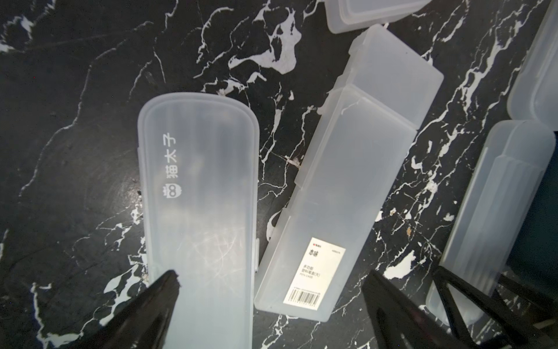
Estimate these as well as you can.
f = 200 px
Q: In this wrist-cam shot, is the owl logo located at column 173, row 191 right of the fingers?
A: nope
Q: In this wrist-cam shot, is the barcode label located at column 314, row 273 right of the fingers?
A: yep
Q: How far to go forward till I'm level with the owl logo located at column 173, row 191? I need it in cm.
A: 4.6 cm
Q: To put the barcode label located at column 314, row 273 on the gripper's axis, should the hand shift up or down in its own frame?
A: down
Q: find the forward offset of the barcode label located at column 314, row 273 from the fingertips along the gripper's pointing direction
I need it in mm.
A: 40 mm
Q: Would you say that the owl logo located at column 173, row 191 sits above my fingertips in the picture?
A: yep
